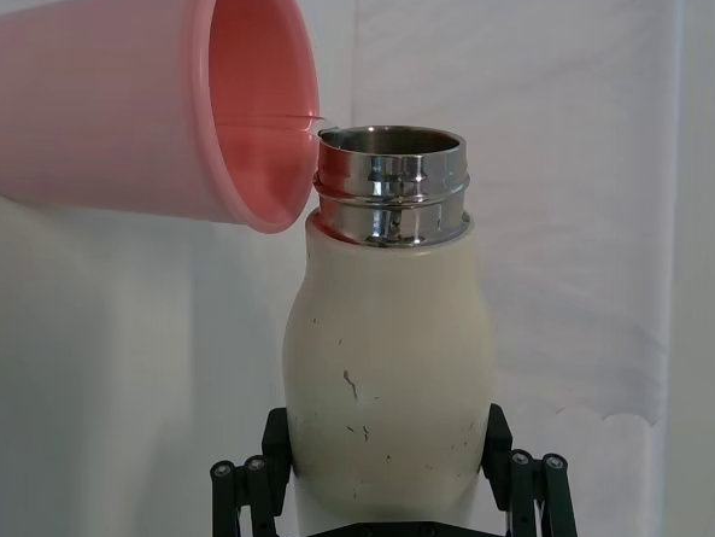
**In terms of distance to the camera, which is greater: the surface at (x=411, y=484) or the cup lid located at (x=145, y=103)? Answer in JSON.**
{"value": "surface at (x=411, y=484)"}

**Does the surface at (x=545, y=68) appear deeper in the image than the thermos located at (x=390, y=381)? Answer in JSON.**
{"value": true}

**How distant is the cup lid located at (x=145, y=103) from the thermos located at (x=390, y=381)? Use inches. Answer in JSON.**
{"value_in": 3.4}

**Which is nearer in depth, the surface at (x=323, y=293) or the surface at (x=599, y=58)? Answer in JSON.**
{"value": "surface at (x=323, y=293)"}

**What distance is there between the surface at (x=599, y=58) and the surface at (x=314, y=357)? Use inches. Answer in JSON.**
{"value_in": 16.9}

